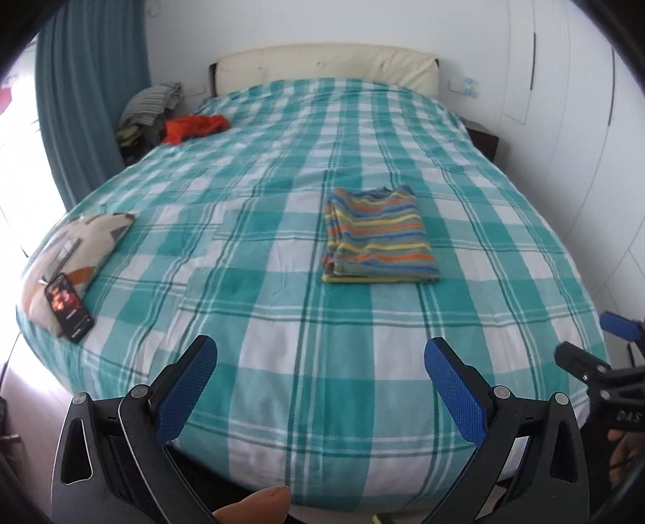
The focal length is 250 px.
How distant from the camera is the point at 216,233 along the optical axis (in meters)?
0.47

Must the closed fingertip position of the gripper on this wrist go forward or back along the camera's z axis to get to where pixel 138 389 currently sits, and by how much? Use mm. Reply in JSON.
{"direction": "back", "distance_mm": 68}

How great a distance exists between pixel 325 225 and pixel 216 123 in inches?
43.12

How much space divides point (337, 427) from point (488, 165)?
97.1 cm

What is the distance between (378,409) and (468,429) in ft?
0.72

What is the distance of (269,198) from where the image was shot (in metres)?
0.55

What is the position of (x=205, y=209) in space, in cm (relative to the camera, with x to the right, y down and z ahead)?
(-26.2, -13.3, 52.8)

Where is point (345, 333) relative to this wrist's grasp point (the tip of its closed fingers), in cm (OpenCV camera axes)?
(3.6, 5.4, 18.9)

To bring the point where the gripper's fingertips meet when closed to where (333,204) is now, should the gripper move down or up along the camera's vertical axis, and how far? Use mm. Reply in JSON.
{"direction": "up", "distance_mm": 164}

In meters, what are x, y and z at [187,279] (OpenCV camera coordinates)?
(-0.230, 0.022, 0.394)

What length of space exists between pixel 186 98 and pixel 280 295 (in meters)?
2.25

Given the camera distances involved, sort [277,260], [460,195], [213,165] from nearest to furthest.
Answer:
[277,260] → [460,195] → [213,165]

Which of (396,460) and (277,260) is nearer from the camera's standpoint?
(396,460)

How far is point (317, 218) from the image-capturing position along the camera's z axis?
491 mm

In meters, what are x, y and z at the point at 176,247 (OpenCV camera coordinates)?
(-0.291, -0.040, 0.453)

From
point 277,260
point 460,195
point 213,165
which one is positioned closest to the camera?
point 277,260

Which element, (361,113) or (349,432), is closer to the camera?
(349,432)

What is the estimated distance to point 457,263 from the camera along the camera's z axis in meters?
0.40

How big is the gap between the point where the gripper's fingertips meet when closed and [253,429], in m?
0.21

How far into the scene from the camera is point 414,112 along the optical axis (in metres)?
1.15

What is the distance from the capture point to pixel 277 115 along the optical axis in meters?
1.21

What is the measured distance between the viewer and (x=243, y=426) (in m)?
0.24

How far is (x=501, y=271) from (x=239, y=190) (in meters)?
0.62

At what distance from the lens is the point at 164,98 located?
139.0 cm

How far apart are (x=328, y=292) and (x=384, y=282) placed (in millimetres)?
89

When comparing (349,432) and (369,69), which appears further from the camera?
(369,69)

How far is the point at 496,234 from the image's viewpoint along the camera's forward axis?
17.71 inches
